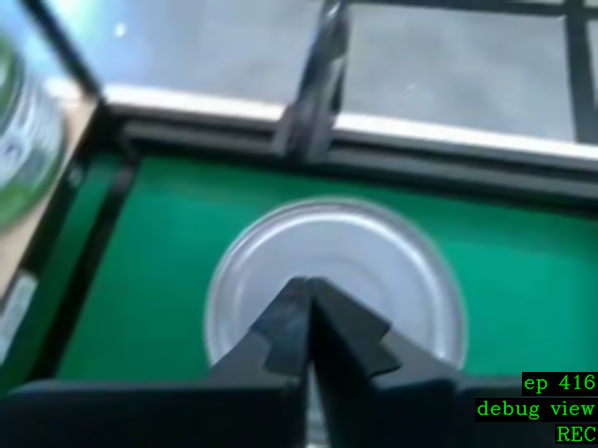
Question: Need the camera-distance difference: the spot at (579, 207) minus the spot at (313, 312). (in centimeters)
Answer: Roughly 10.0 cm.

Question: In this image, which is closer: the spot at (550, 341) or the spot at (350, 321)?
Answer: The spot at (350, 321).

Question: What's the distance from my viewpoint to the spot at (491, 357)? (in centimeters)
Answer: Roughly 16.2 cm.

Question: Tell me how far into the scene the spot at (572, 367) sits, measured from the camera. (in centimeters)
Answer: Roughly 16.1 cm.

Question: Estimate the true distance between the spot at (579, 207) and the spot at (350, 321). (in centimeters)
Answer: Roughly 16.1 cm.

